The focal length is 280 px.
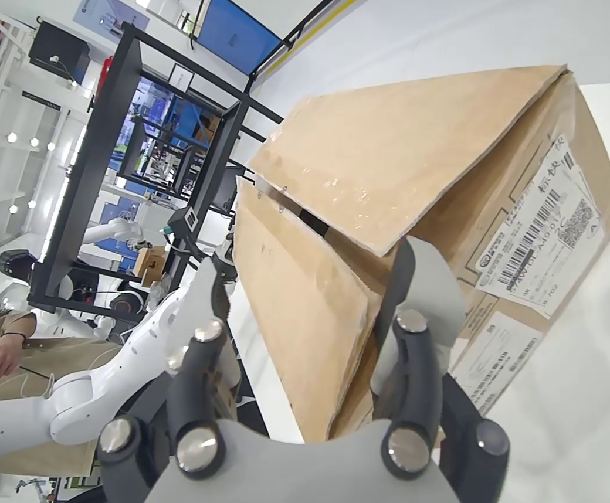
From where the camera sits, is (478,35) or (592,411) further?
(478,35)

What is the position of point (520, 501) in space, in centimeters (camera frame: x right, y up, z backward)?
(16.3, -19.1, -20.0)

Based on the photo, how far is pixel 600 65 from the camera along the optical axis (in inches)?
29.05

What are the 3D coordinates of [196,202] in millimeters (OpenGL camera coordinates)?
(-430, 175, -1106)

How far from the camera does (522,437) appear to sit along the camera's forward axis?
0.699 feet

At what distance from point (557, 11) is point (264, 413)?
157.2 cm

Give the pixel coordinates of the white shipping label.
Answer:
(541, 234)

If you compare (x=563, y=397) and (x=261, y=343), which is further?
(x=261, y=343)

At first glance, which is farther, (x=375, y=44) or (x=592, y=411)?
(x=375, y=44)

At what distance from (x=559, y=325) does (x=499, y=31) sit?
1435 millimetres

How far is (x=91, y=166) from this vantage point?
79.2cm

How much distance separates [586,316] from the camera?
0.654 ft

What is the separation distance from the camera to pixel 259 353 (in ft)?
1.999

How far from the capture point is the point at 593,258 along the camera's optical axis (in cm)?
19.9

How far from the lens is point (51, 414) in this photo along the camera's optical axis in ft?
1.562

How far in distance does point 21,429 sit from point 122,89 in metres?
0.847

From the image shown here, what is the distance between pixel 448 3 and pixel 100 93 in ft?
5.578

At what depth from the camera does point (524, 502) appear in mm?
198
